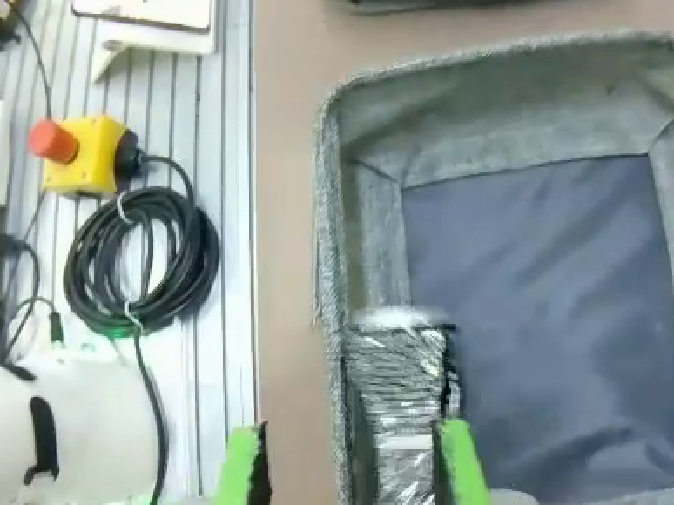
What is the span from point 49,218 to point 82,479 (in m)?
0.31

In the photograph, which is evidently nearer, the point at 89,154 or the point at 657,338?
the point at 657,338

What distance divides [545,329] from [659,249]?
0.09m

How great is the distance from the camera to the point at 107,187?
0.60 meters

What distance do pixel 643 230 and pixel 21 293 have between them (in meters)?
0.61

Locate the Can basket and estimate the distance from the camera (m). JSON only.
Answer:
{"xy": [533, 86], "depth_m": 0.351}

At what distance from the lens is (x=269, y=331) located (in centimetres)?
40.7

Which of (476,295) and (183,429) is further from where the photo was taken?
(183,429)

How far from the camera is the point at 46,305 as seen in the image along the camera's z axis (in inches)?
24.23

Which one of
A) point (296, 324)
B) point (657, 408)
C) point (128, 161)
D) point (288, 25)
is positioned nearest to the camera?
point (657, 408)

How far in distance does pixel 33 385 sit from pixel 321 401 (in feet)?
0.74

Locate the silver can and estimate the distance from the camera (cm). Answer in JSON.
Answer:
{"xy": [394, 408], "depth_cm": 34.7}

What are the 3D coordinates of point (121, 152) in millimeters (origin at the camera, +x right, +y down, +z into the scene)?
(-221, -104, 611)

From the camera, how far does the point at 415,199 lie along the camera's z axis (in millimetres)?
394

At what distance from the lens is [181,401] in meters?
0.56

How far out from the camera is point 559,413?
342 mm

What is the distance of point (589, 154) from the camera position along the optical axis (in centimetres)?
36.3

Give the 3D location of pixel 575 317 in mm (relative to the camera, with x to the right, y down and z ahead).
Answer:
(141, 38, 351)

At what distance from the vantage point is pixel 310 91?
1.433 ft
